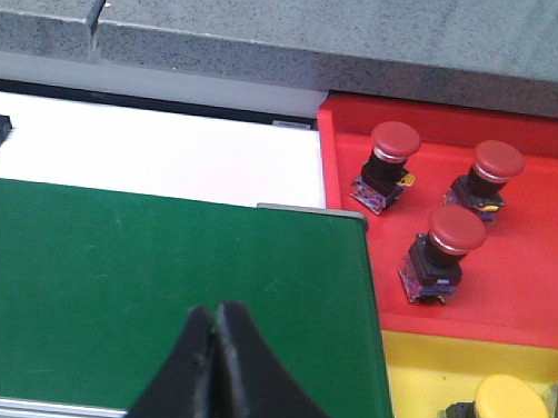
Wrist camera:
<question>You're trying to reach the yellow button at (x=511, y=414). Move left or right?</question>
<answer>right</answer>
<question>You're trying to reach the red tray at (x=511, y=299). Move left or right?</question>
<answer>right</answer>
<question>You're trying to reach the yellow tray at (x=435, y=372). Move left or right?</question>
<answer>right</answer>
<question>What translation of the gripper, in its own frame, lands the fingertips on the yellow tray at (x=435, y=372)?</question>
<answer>right: 15.0 cm, down: 17.6 cm and forward: 21.8 cm</answer>
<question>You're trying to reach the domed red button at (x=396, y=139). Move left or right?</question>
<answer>right</answer>
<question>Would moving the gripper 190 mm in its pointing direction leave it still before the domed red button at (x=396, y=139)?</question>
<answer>yep</answer>
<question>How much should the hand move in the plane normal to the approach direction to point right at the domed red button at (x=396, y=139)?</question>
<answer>right: 13.9 cm and down: 3.6 cm</answer>
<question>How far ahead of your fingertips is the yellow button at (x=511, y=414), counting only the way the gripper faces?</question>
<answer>about 13.4 cm</answer>
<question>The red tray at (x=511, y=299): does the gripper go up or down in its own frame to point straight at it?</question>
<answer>down</answer>
